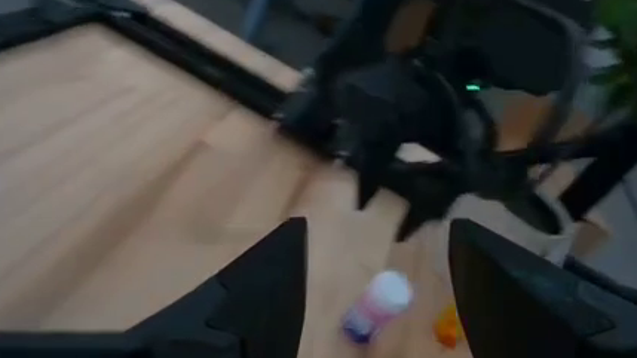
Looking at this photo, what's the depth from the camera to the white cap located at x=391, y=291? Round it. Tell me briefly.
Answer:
18in from the camera.
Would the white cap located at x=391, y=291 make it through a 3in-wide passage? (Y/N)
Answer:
Y
